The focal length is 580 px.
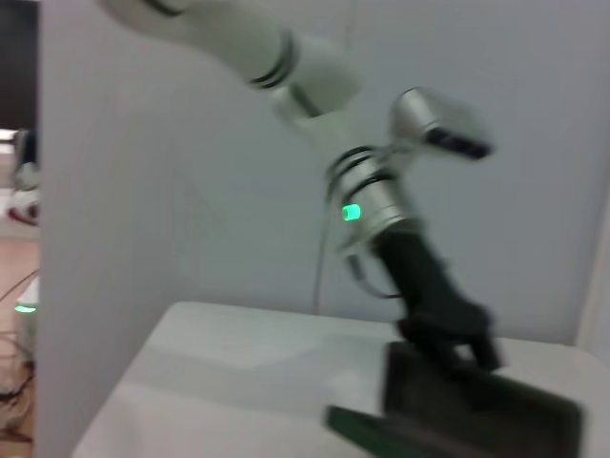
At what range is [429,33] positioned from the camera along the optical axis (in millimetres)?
726

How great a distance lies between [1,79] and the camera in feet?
5.969

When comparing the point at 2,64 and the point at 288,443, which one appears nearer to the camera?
the point at 288,443

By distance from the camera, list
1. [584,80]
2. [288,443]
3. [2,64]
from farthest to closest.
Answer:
1. [2,64]
2. [584,80]
3. [288,443]

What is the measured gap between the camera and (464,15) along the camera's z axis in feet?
2.371

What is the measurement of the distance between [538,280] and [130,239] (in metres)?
0.566

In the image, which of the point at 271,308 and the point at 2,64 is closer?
the point at 271,308

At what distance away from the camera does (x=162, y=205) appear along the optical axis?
30.78 inches

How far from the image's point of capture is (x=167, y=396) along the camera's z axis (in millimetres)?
581

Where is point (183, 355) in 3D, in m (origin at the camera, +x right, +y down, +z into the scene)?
(-0.147, 0.143, 0.664)

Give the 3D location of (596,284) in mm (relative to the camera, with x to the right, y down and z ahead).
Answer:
(386, 74, 791)

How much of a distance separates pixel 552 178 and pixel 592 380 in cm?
26.2

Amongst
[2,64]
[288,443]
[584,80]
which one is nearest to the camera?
[288,443]

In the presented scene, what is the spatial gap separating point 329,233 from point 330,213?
1.09 inches

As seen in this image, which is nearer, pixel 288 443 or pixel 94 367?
pixel 288 443

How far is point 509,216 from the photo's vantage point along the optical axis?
784 millimetres

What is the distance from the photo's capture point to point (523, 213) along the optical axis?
78.4cm

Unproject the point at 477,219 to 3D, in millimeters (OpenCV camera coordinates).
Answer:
(224, -14, 784)

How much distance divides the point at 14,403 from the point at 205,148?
164.5cm

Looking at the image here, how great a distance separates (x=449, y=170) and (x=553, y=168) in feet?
0.452

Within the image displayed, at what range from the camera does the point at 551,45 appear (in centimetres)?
73.5

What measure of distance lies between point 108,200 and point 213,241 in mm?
151

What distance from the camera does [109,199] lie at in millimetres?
781
